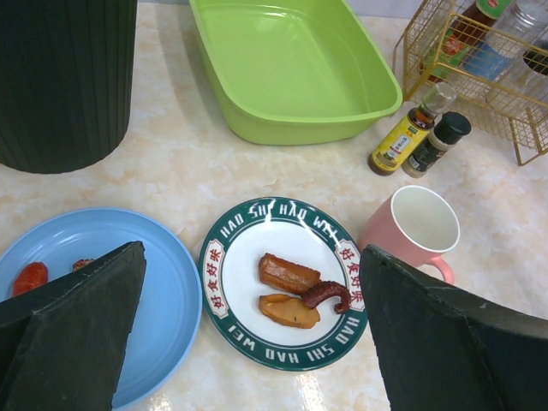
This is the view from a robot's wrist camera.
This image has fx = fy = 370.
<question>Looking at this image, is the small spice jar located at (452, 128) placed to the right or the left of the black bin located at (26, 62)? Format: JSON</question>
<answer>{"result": "right"}</answer>
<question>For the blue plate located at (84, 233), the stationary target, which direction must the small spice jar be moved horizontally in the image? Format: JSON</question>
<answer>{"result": "left"}</answer>
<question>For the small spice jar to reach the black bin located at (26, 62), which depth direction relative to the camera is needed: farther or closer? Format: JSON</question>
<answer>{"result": "closer"}</answer>
